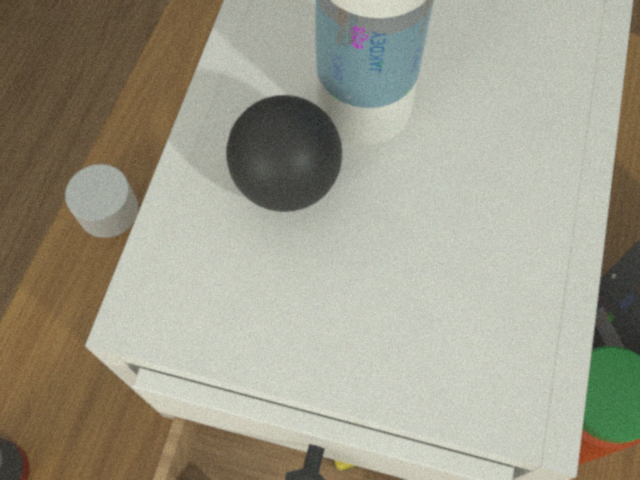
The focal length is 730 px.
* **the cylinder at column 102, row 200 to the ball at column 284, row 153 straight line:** 0.305 m
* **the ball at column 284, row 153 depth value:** 0.377 m
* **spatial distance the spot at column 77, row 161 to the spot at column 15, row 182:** 0.130 m
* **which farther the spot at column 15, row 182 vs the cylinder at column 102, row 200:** The spot at column 15, row 182
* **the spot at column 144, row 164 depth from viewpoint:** 0.688 m
